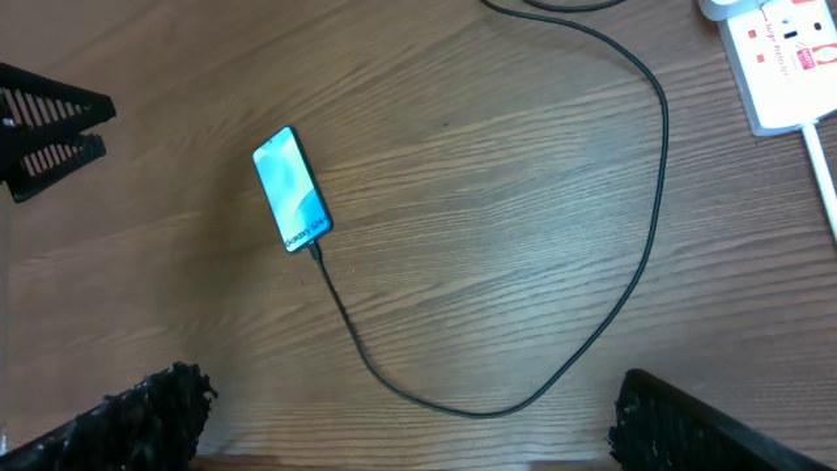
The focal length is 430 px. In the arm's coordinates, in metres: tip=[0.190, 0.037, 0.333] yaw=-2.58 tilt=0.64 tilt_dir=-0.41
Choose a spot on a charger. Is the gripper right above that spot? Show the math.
Charger: at (780, 37)
Spot straight below the gripper: (553, 299)
Gap right in the image ~ 0.181 m
Gap up in the image ~ 0.214 m
Image right, in the arm's axes = (cos(yaw), sin(yaw)) = (cos(-2.58), sin(-2.58)) = (-0.846, -0.533)
Image up, in the arm's axes = (-sin(yaw), cos(yaw)) = (0.533, -0.846)
Move = gap right * image right + gap up * image up = 0.181 * (-0.846, -0.533) + 0.214 * (0.533, -0.846) = (-0.039, -0.278) m
Goal = tip + move = (0.190, 0.037) + (-0.039, -0.278) = (0.151, -0.241) m
Distance to move = sqrt((-0.039)**2 + (-0.278)**2) = 0.281 m
Lined up (within 0.02 m)? 0.281 >= 0.02, so no
